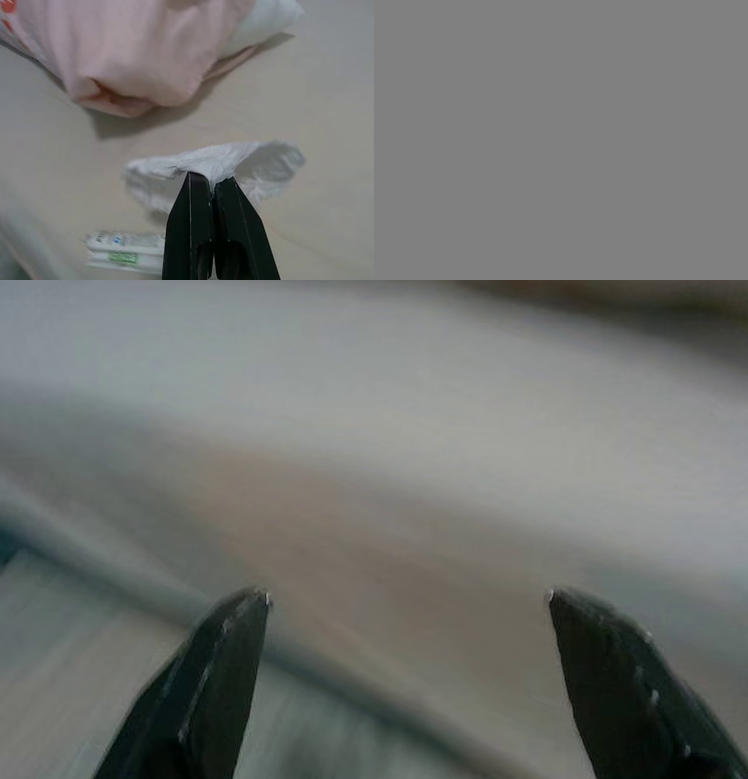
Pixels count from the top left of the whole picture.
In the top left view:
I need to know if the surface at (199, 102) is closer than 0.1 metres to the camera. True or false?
False.
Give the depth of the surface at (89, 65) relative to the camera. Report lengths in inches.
7.9 inches from the camera.
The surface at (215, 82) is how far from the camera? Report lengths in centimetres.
I'd estimate 35.8 centimetres.
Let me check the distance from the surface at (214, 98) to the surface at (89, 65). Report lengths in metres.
Roughly 0.177 metres.
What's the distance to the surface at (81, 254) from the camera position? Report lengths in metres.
Approximately 0.197 metres.
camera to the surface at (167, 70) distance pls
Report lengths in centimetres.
Estimated at 23.4 centimetres.
